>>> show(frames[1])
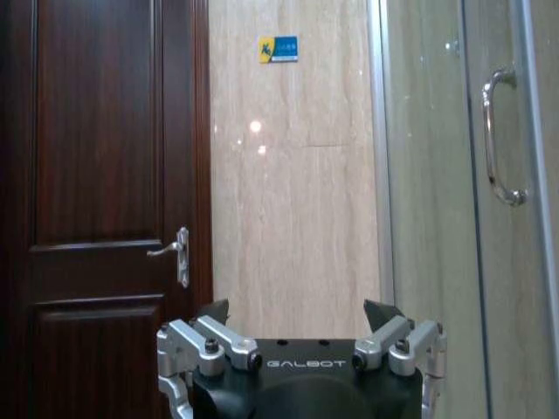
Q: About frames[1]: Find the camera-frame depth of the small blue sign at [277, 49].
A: 886 millimetres
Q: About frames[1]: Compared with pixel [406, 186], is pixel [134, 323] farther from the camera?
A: yes
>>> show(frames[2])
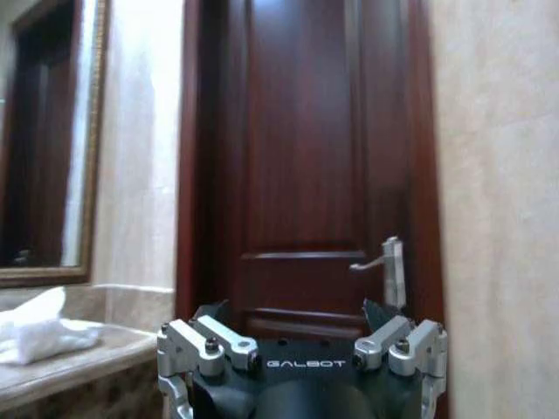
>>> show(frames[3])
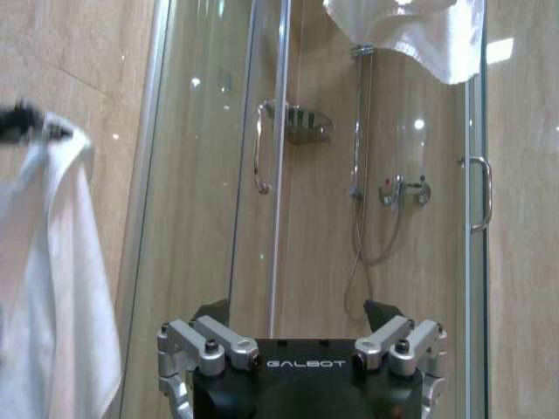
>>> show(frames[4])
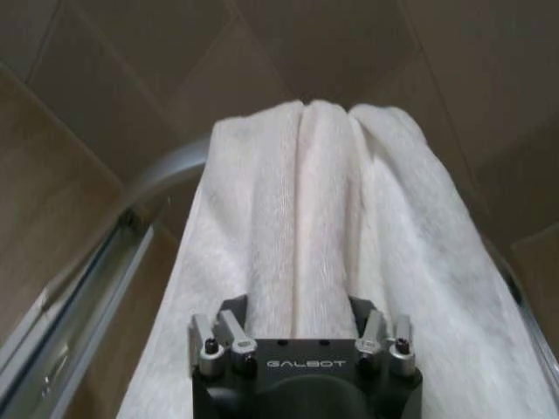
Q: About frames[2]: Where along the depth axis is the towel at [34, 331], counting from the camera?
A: 692 millimetres
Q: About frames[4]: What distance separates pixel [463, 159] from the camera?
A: 754 millimetres
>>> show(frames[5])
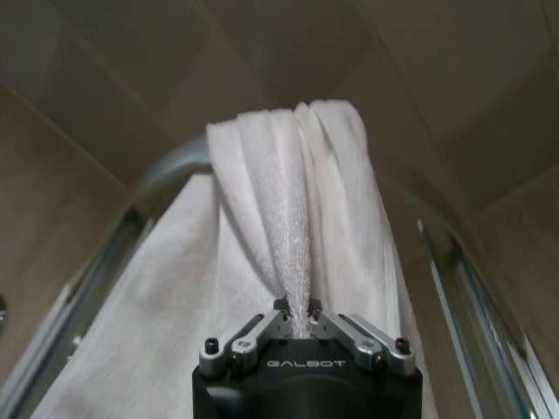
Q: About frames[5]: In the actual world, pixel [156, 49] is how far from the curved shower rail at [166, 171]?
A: 397 millimetres
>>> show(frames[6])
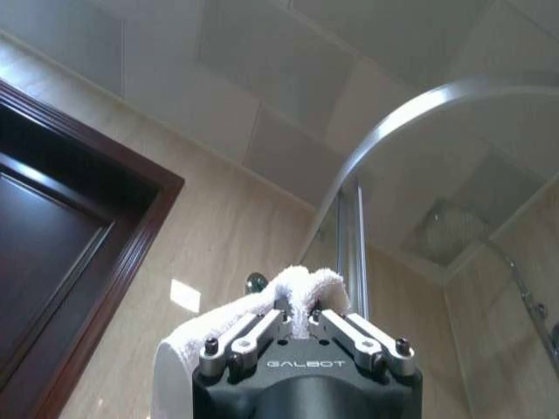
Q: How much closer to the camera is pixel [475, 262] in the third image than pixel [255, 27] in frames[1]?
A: 201 millimetres
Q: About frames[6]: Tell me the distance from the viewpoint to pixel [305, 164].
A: 1313 millimetres
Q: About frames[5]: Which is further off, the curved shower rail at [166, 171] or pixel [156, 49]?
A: pixel [156, 49]
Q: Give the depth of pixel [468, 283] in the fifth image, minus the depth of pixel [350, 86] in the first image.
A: -422 millimetres
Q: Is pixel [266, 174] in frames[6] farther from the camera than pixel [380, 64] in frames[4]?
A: yes
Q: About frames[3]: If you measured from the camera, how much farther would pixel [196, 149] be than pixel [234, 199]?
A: 95 millimetres
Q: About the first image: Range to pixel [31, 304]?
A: 893 millimetres
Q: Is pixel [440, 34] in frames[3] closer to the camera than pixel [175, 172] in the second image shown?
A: yes
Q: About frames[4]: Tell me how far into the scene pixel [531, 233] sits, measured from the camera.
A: 834 millimetres
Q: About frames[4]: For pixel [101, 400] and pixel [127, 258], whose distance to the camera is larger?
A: pixel [101, 400]
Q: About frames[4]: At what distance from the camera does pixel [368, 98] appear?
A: 704 millimetres
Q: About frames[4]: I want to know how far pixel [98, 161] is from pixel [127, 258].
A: 608 millimetres
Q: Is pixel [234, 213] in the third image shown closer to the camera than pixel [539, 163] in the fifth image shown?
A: yes
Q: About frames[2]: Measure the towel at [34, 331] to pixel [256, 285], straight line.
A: 573 millimetres
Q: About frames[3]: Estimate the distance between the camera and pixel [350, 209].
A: 1327 millimetres
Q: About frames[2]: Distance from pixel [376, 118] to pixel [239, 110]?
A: 480 millimetres
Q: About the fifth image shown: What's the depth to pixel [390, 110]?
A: 807 millimetres
